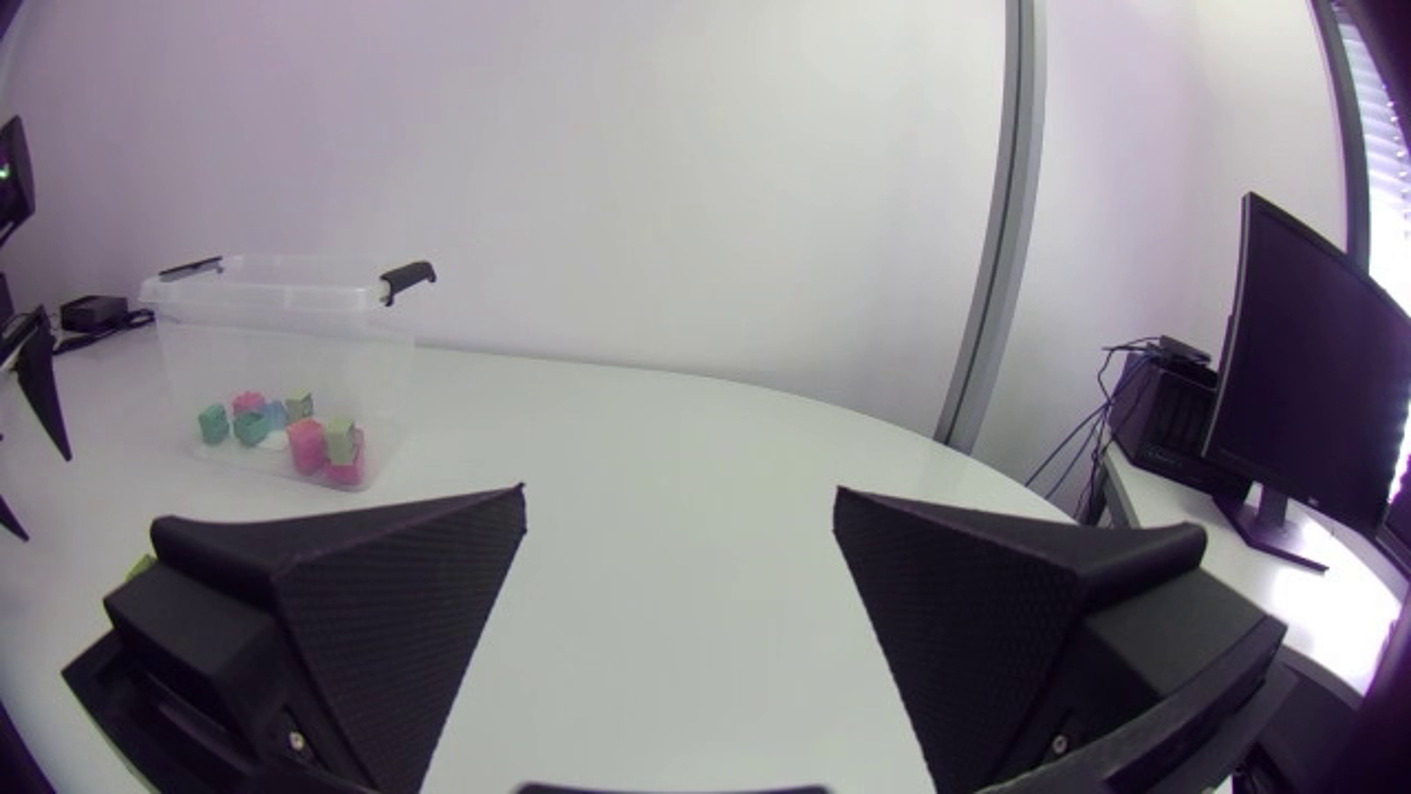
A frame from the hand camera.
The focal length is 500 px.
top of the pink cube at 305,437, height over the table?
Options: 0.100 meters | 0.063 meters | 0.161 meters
0.063 meters
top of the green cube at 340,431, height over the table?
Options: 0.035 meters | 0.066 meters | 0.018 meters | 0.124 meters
0.066 meters
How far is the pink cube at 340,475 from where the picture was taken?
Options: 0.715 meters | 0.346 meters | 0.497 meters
0.346 meters
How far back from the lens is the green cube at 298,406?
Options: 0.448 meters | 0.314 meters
0.314 meters
